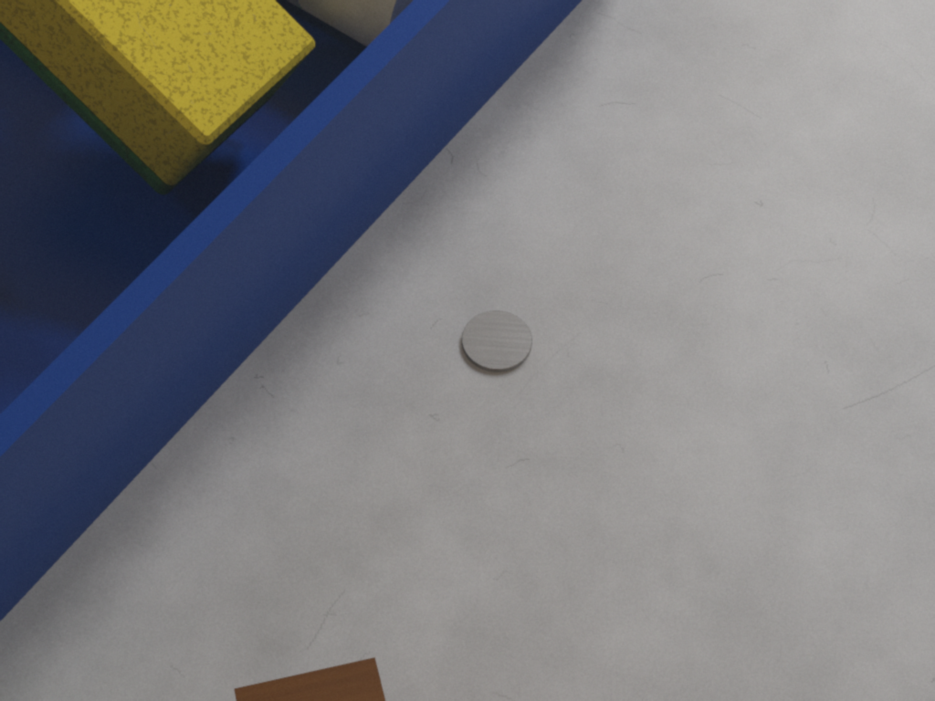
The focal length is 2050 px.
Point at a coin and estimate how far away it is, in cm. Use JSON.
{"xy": [497, 340], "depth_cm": 67.1}
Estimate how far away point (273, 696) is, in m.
0.56
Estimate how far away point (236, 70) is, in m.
0.65
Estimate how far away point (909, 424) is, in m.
0.66
